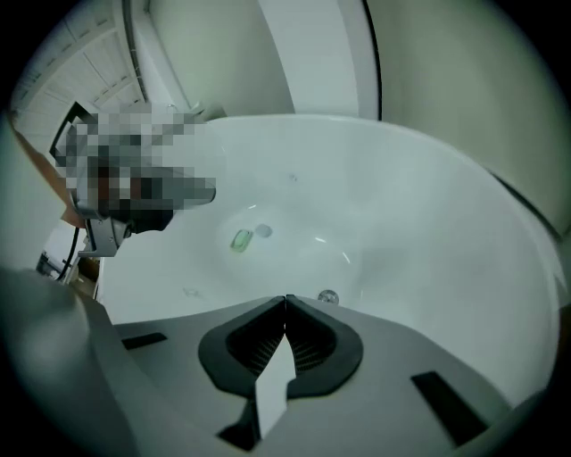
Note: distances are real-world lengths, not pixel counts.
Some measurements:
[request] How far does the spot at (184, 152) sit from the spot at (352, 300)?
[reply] Around 105.6 centimetres.
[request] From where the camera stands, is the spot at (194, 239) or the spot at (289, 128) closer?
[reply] The spot at (289, 128).
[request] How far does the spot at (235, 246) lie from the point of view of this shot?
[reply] Around 58.0 centimetres.
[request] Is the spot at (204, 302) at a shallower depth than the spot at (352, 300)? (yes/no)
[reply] No.
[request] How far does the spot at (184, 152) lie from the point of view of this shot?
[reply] Around 58.9 centimetres.
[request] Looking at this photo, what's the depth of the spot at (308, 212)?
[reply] Around 52.6 centimetres.
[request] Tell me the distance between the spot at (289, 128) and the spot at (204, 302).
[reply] Around 71.7 centimetres.
